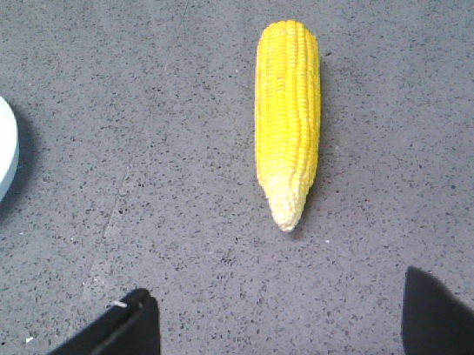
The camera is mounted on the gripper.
Along the gripper's pointing direction, how far is the fingertip plane from the corn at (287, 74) (centimeters)? Answer: 22.2
Where is the corn left-right relative to the gripper fingers, and how far (centimeters)? Positive means right. Answer: +0.4
Work out whether, in its camera frame, the gripper shifts up or down to point straight at the corn. Answer: up
